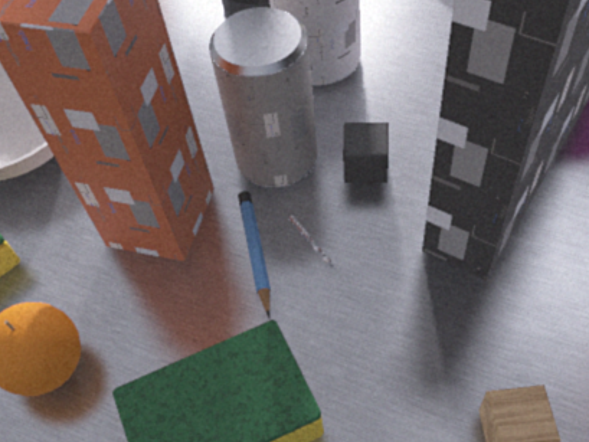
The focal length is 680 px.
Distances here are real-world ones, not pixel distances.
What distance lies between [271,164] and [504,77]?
0.704ft

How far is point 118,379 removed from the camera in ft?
1.50

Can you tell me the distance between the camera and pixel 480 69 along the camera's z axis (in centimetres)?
34.3

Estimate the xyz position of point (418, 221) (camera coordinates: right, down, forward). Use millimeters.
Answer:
(92, 0, 510)

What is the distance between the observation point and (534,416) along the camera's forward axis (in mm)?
383

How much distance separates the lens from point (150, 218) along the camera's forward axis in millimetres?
468

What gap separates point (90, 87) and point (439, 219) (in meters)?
0.23

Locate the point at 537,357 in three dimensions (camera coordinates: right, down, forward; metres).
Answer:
(0.158, 0.089, 0.439)

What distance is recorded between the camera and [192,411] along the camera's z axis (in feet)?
1.31

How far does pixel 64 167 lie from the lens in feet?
1.46

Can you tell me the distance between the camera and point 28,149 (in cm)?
58.2

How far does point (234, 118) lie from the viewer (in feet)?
1.60
